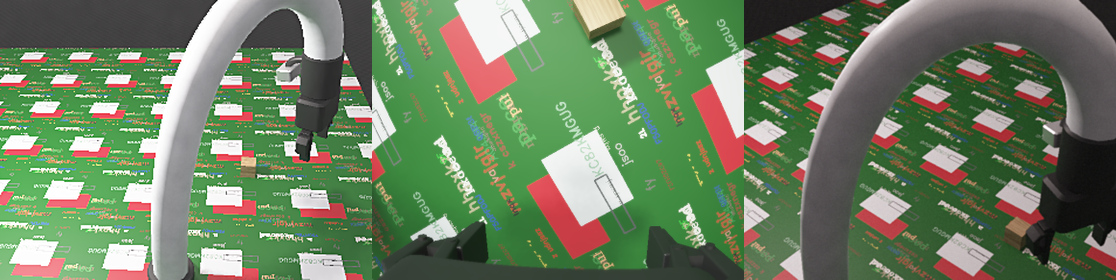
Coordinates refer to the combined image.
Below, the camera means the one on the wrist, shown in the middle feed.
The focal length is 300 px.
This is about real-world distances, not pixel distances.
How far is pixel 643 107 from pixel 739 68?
0.118m

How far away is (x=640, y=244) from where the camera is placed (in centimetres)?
29.9

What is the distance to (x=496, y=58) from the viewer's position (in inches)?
11.36

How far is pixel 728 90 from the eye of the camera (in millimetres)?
273

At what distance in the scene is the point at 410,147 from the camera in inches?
12.08

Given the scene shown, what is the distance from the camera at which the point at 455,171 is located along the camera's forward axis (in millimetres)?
306

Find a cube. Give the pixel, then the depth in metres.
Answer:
(598, 11), 0.242 metres

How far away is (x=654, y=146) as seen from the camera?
0.939 ft

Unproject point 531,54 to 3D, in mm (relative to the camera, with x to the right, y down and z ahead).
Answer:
(-27, -84, 286)

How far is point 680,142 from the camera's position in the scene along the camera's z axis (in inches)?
11.17

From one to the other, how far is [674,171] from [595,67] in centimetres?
13.3

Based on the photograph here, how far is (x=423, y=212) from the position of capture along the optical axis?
31.5cm

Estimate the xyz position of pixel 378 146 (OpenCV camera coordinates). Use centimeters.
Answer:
(-21.4, 0.5, 31.1)

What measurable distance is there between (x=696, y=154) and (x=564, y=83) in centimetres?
15.3
